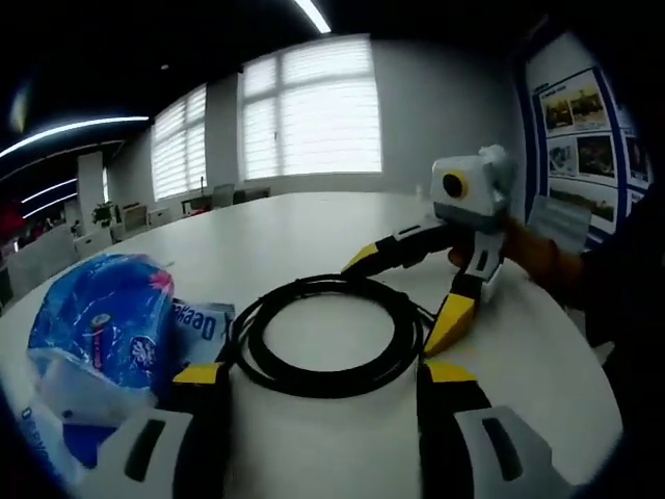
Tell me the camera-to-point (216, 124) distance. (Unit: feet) Approximately 7.6 feet.
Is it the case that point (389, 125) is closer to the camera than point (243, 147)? yes
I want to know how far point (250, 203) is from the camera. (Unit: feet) 3.5 feet, roughly.
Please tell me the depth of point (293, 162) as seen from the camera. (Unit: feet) 7.6 feet from the camera.
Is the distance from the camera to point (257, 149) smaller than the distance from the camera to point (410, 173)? no
